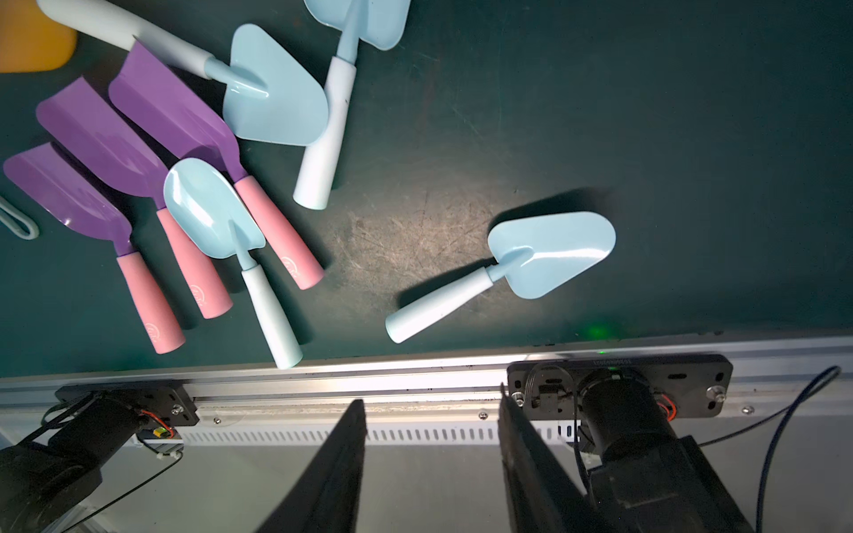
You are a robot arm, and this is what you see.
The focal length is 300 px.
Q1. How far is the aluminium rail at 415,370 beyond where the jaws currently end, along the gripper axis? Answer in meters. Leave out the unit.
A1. 0.177

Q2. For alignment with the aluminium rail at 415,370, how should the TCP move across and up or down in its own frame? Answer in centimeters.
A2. 1.5 to the left; 16.6 down

